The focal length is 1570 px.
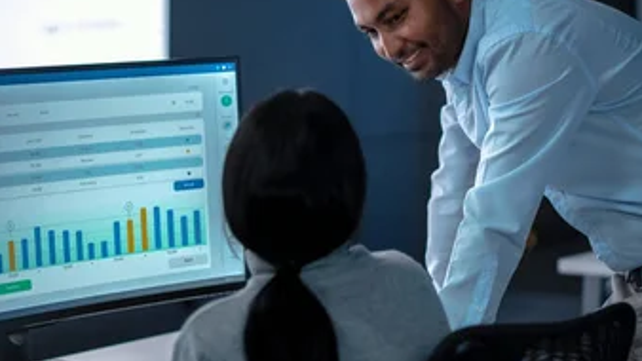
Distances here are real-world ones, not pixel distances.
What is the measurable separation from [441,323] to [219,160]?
3.02 feet

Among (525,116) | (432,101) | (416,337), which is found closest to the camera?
(416,337)

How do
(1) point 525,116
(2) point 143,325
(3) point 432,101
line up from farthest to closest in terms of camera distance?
(3) point 432,101 → (2) point 143,325 → (1) point 525,116

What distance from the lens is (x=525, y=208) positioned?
7.65 ft

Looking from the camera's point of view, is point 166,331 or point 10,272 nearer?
point 10,272

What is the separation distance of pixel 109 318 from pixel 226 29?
2.67ft

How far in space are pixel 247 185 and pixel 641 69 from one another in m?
1.06

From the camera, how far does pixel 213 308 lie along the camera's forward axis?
1.77 m

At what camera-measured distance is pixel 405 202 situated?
4.49m

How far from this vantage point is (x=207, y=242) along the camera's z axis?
8.84 ft

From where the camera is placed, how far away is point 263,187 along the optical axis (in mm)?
1698

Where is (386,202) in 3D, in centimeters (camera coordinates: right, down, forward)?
(18, 6, 440)

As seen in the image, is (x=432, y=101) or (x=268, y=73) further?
(x=432, y=101)

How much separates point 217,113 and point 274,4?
1.26 metres

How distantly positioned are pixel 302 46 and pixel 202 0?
39 centimetres

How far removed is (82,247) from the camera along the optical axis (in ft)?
8.37

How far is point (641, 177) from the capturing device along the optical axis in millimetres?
2587

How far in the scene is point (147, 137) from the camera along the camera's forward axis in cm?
261

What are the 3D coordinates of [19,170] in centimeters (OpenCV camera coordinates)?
(-47, -2, 248)

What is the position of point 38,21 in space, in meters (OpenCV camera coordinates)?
(-0.59, -0.33, 3.30)

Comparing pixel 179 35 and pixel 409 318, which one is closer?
pixel 409 318

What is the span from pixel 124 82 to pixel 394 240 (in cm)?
189

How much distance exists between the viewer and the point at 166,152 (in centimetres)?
263
